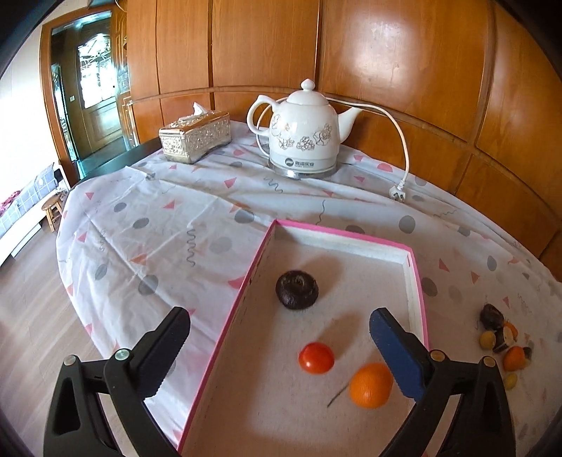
Of the red tomato at pixel column 317, row 356 and the dark wrinkled fruit at pixel column 295, row 288, the larger object in real life is the dark wrinkled fruit.
Toward the white kettle, the red tomato at pixel column 317, row 356 must move in the image in this vertical direction: up.
Since the orange at pixel column 371, row 383 won't move, the pink-rimmed tray at pixel column 256, row 403 must go to the right in the image to meet it.
